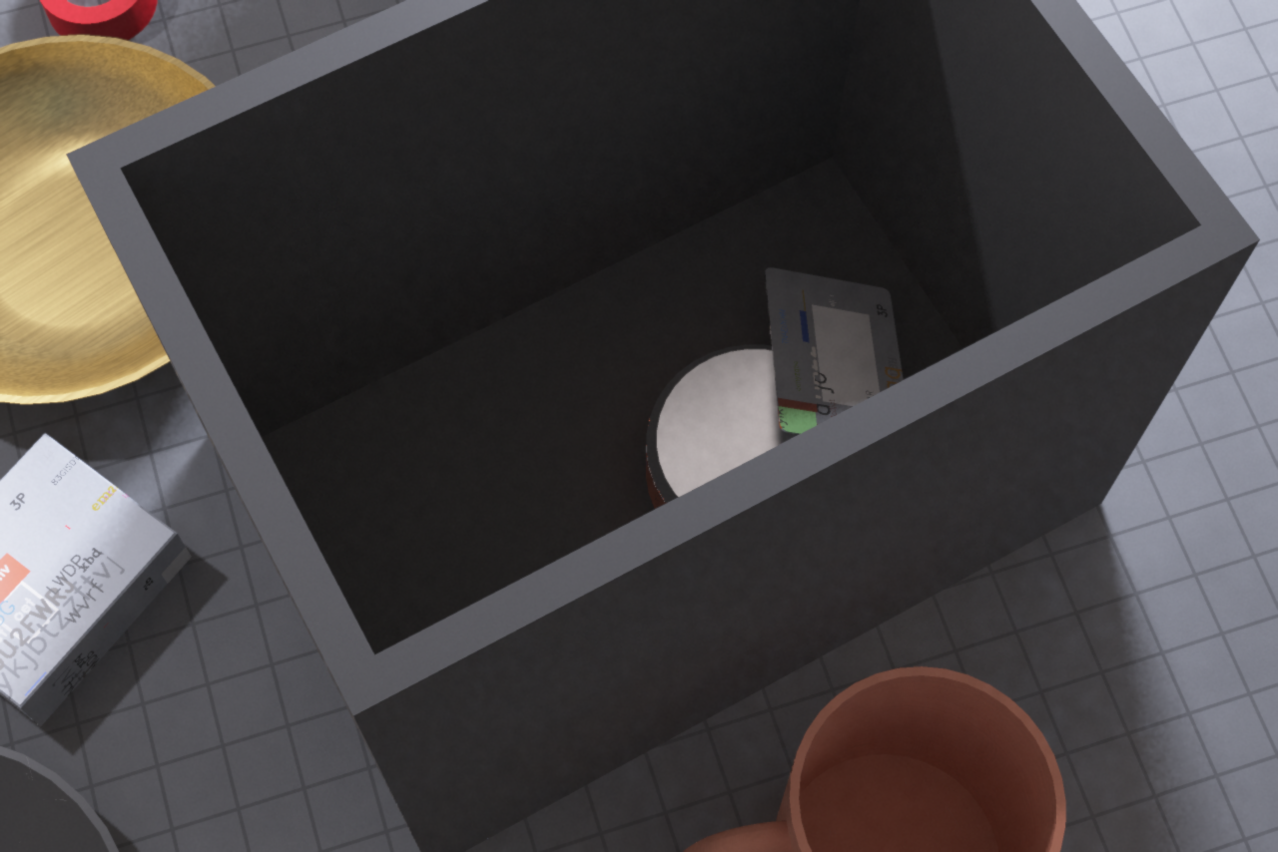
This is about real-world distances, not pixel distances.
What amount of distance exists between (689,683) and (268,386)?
20.5 centimetres

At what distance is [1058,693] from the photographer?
0.77 m

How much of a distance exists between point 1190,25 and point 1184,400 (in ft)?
0.60

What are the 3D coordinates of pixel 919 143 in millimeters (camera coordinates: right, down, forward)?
(107, -108, 765)

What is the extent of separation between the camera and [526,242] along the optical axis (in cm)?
78.1

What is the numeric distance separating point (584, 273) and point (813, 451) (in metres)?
0.28

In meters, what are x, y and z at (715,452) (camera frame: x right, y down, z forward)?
(0.029, 0.010, 0.766)

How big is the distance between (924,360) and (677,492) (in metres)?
0.13

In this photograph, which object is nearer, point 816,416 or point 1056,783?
point 1056,783

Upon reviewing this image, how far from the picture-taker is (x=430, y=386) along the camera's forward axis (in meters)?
0.81

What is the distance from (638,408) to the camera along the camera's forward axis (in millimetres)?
811

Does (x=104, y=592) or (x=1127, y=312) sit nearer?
(x=1127, y=312)

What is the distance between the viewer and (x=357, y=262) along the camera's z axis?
727 millimetres

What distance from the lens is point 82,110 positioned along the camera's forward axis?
2.802 feet

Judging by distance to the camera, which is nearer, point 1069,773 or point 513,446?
point 1069,773

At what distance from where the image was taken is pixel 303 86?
61.8cm

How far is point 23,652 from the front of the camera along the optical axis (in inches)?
29.29
